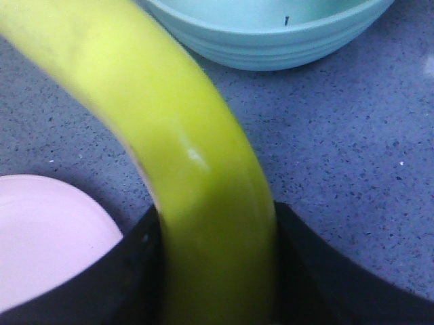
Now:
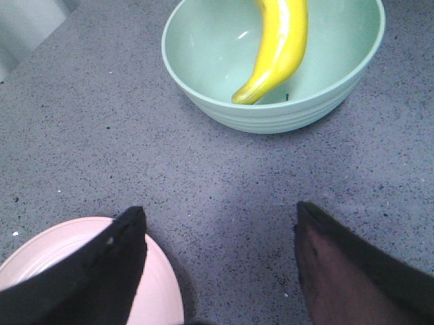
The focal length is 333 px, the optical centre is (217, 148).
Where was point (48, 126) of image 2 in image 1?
out of view
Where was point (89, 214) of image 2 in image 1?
[22, 167]
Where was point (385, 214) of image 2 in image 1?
[398, 178]
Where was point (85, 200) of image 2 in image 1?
[16, 148]
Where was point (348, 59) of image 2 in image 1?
out of view
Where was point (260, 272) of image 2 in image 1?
hidden
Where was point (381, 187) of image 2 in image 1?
[396, 143]
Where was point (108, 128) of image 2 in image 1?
hidden
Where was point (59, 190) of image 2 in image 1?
out of view
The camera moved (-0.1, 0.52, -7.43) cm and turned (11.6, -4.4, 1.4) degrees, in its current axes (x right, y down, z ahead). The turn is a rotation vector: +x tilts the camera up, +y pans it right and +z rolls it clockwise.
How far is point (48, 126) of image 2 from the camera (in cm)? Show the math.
In image 1: out of view, so can't triangulate
Estimated depth ≈ 41.7 cm
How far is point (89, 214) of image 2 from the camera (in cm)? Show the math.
In image 1: (22, 167)
Lens distortion: small
Without the rotation = (22, 167) rotated by (-11.6, 4.4, -1.4) degrees = (51, 239)
Parallax in x = 51 - 89 = -38 px
Pixels from centre = 51 - 217 = -166 px
Depth = (focal length × move right - pixels from centre × move ahead) / parallax = (333 × (-0.1) - (-166) × (-7.43)) / (-38) = (-33.3 - 1233.38) / (-38) = -1266.68 / (-38) = 33.3 cm
